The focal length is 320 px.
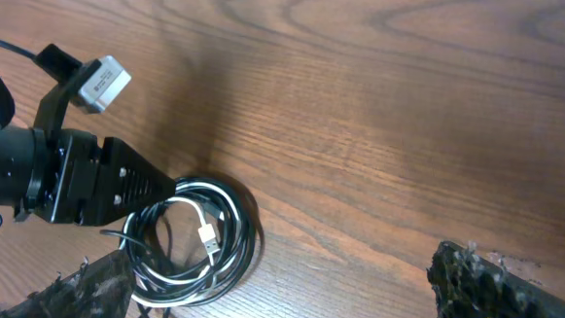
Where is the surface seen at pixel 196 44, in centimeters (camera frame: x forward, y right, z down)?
(39.3, -10.7, -14.4)

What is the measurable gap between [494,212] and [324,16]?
257 mm

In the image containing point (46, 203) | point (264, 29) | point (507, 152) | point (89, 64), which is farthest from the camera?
point (264, 29)

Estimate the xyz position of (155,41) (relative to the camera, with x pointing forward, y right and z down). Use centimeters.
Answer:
(41.5, -17.0, -15.6)

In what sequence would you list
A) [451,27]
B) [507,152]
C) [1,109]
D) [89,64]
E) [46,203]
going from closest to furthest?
[1,109] < [46,203] < [89,64] < [507,152] < [451,27]

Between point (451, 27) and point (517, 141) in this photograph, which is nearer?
point (517, 141)

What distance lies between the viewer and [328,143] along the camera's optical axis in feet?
1.016

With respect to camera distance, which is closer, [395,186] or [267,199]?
[395,186]

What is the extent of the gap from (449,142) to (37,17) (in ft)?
2.071

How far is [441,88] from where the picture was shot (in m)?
0.297

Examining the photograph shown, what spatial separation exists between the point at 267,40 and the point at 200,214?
210mm

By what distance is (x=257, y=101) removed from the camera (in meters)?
0.345

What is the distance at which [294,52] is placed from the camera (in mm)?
352

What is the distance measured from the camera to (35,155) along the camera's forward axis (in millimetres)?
208

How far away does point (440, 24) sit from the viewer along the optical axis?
0.316 meters

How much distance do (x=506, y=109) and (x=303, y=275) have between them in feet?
0.747

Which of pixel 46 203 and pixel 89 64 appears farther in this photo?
pixel 89 64

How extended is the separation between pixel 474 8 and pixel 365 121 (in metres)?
0.154

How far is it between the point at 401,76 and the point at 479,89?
0.225ft

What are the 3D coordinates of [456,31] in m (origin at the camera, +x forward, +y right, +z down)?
(0.310, 0.168, -0.123)

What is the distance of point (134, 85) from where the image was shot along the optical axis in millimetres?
401

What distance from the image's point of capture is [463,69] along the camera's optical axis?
29.7cm

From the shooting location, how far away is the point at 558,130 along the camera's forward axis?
10.31 inches
